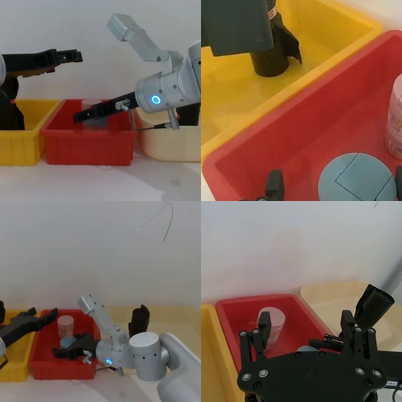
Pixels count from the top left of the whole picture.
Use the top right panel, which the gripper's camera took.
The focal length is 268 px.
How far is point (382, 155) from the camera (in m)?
0.271
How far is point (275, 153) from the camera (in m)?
0.244
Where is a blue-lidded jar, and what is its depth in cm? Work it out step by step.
Pixel: (356, 185)
Edges: (318, 191), (396, 191)
Span in the image = 396 - 318 = 78 px
True span: about 4.7 cm
Depth = focal length * true span / span in the image = 268 * 4.7 / 78 = 16.1 cm
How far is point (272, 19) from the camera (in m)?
0.288
